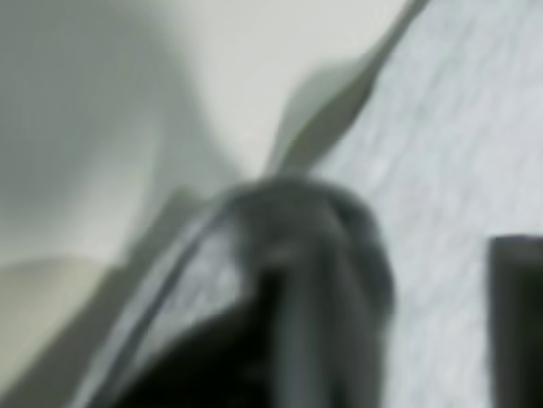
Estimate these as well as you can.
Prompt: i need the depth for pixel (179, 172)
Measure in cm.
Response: 17.0 cm.

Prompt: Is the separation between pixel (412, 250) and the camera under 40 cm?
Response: Yes.

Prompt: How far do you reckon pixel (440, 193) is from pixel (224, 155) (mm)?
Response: 59 mm.

